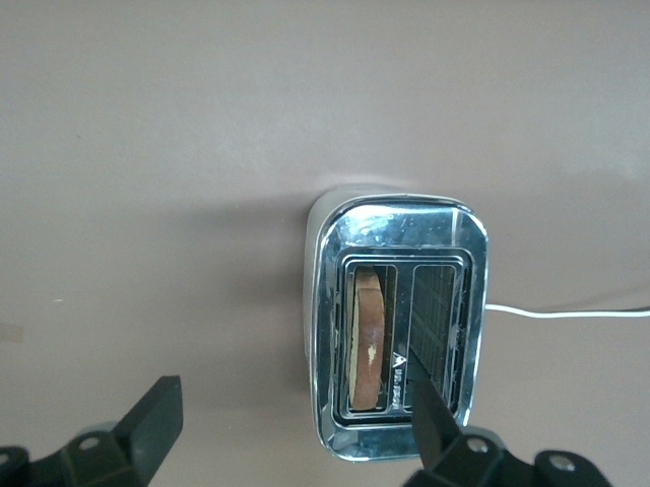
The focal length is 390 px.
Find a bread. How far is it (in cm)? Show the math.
Position in the image: (364, 372)
Opposite edges: (362, 410), (372, 269)
Size in the image = √((372 − 362)² + (410 − 269)²) = 141 px
Real size ≈ 11.7 cm
Depth = focal length × real size / size in the image = 390 × 11.7 / 141 = 32.4 cm
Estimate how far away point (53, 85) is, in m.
0.446
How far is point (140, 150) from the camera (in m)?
0.468
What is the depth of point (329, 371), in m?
0.344
